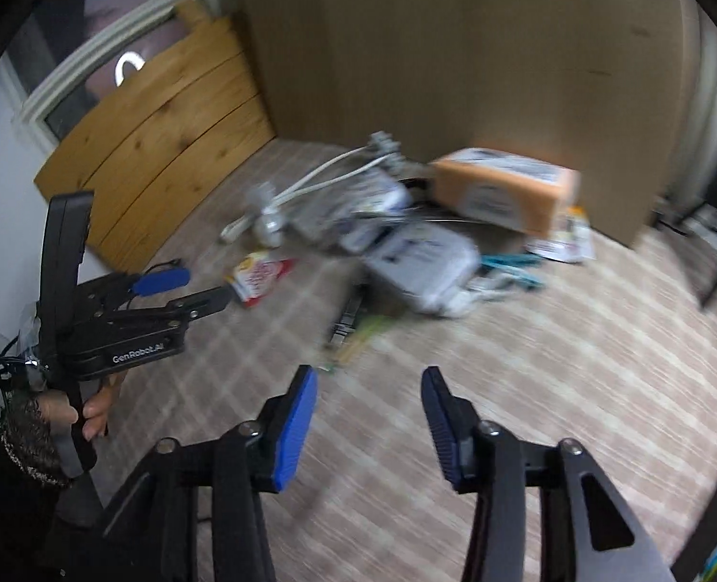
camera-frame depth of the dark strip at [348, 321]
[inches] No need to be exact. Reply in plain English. The range from the camera to the dark strip at [348, 321] is 9 inches.
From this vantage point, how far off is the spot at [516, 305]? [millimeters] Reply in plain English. The distance between the lens and the spot at [516, 305] is 206 millimeters.
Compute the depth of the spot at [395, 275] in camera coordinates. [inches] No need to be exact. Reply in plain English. Seen from the camera, the spot at [395, 275] lies at a depth of 8 inches.
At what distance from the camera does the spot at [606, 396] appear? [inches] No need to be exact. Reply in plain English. The camera sees the spot at [606, 396] at a depth of 6 inches.
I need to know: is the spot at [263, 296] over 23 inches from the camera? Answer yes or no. no
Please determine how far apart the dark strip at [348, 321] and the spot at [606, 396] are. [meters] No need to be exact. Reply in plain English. As the crow flies, the dark strip at [348, 321] to the spot at [606, 396] is 0.22 meters.
